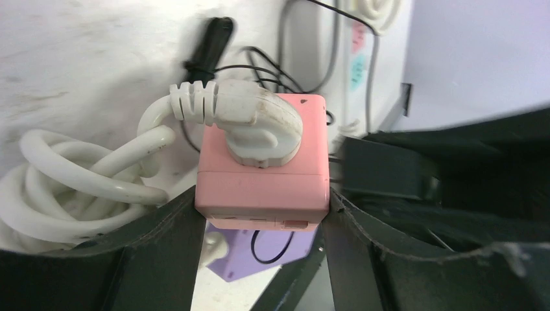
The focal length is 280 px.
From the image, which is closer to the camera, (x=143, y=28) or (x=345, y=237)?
(x=345, y=237)

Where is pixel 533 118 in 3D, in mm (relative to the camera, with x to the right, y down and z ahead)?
(132, -20, 141)

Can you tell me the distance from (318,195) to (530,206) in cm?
12.3

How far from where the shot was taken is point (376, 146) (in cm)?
15.4

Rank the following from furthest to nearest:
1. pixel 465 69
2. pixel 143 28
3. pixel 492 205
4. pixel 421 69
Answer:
pixel 421 69, pixel 465 69, pixel 492 205, pixel 143 28

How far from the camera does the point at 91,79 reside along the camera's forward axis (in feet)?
0.43

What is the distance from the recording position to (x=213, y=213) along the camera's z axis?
0.407 ft

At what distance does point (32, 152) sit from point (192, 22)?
110 mm

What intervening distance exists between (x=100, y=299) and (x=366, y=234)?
0.07 m

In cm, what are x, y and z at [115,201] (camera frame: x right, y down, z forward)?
(-6.4, 1.7, 11.4)

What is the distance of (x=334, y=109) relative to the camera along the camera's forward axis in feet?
0.97

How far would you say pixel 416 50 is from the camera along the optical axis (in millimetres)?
649

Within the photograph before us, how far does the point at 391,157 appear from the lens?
15.1 cm

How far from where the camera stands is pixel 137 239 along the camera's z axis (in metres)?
0.08

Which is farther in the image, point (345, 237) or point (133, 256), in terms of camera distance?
point (345, 237)

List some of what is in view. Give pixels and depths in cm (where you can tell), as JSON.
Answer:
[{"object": "pink cube socket", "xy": [263, 175], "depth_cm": 12.1}, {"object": "coiled white cord", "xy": [78, 182]}, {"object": "white plug", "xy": [259, 123], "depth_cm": 10.6}]

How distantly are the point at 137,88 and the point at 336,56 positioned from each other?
186mm

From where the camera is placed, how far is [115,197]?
0.10m
